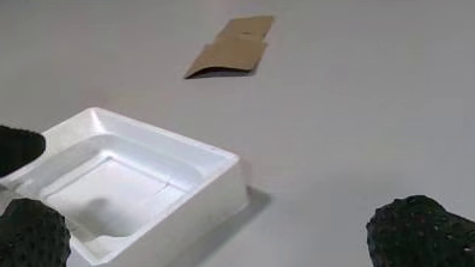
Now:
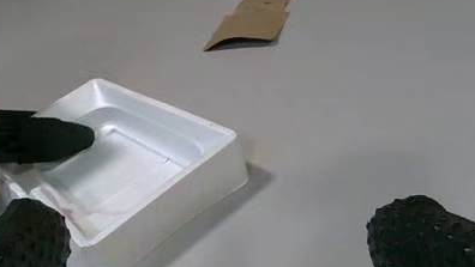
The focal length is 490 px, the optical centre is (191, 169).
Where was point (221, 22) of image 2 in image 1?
[201, 50]
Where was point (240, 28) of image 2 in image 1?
[219, 57]
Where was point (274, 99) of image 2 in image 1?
[251, 128]
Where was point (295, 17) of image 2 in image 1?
[273, 48]
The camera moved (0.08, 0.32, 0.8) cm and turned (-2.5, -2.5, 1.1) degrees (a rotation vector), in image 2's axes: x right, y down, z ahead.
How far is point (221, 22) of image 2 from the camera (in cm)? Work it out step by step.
Match in image 1: (201, 50)
Lens distortion: small
With the camera's turn undone = (201, 50) rotated by (2.5, 2.5, -1.1) degrees = (220, 26)
Parallax in y = 26 - 22 = 4 px, too small to triangulate
Depth ≈ 48.6 cm
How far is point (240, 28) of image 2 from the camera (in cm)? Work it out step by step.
Match in image 1: (219, 57)
Lens distortion: small
With the camera's turn undone = (219, 57) rotated by (2.5, 2.5, -1.1) degrees = (239, 33)
Parallax in y = 33 - 28 = 5 px, too small to triangulate
Depth ≈ 45.5 cm
